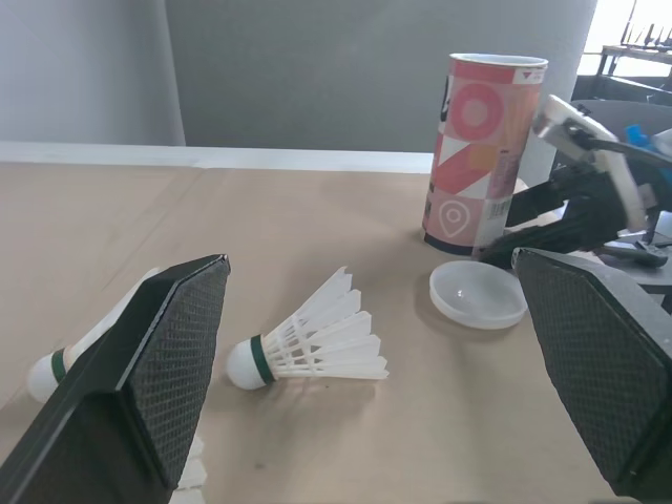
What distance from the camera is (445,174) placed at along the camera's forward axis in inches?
12.64

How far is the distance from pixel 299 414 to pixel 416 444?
0.189 ft

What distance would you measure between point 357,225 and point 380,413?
0.222m

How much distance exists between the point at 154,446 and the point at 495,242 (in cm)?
30.8

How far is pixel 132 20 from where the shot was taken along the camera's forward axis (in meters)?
0.930

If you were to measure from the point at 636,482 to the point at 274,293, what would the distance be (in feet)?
0.820

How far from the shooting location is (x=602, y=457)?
0.068 meters

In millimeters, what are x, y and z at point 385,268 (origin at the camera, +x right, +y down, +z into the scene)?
(40, 13, 336)

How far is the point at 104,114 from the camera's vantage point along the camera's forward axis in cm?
88.7

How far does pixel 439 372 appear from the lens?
9.06 inches

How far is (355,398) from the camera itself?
0.213 meters

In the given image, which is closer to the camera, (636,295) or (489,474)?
(636,295)

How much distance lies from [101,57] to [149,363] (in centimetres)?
102.5

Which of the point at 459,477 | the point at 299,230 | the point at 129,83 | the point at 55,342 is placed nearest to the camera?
the point at 459,477

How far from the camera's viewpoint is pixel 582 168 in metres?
0.286

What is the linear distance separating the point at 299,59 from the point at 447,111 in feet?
2.076

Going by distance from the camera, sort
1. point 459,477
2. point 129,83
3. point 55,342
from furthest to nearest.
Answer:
point 129,83
point 55,342
point 459,477

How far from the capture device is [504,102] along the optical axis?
0.281m

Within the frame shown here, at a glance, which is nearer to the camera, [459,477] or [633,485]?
[633,485]

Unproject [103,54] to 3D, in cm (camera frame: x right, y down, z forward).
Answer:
(-49.6, -42.1, 87.0)

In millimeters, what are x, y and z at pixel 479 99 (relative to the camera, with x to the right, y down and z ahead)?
(100, -107, 289)

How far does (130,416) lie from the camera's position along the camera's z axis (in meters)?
0.058

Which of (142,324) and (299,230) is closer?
(142,324)
